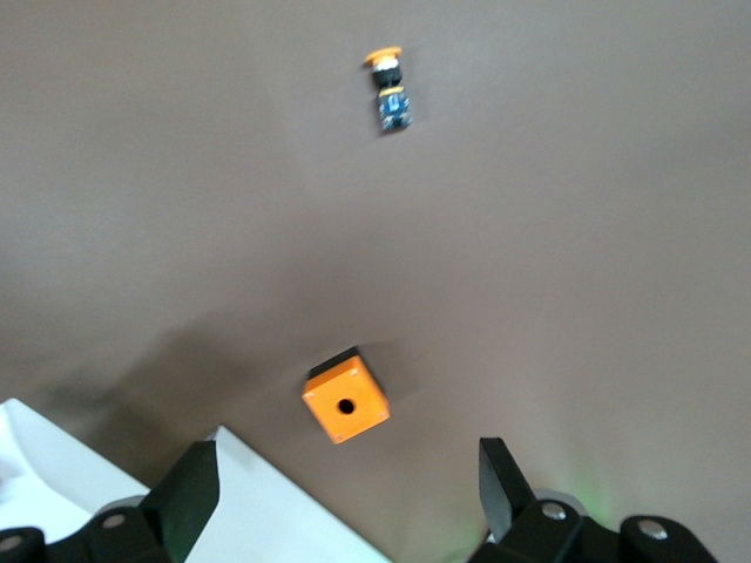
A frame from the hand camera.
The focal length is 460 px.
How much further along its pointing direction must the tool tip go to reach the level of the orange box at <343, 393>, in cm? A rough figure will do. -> 35 centimetres
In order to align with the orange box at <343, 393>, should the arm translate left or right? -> left
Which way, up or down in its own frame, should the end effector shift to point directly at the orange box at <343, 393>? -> down
